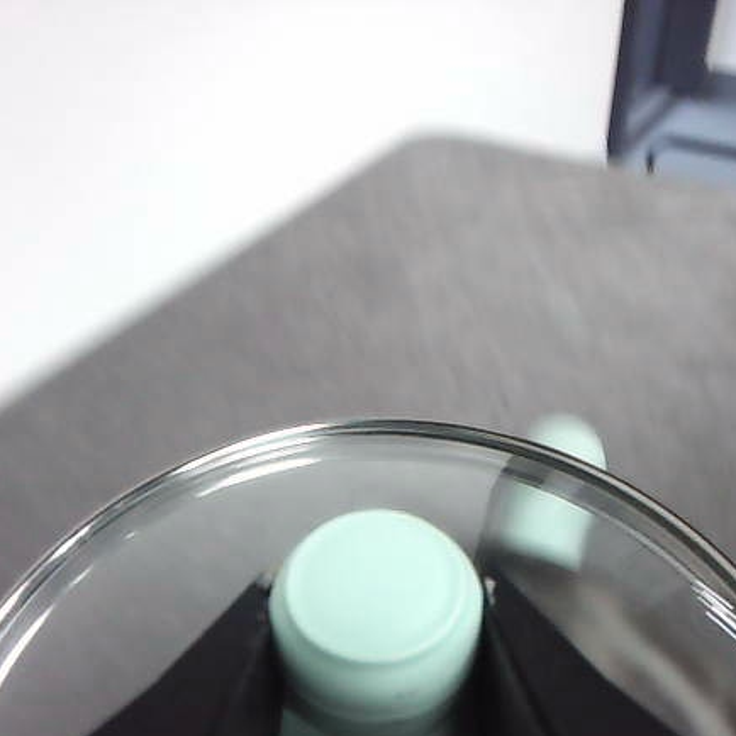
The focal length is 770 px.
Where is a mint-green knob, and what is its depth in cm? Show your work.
Pixel: (377, 592)
Opposite edges: (322, 724), (424, 521)
Apparent size = √((424 − 322)² + (724 − 521)²) = 227 px
True size ≈ 3.1 cm
Distance from the camera = focal length × true size ÷ apparent size = 770 × 3.1 ÷ 227 = 10.5 cm
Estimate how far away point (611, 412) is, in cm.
47.9
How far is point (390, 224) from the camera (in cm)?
67.2
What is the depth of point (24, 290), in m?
0.497
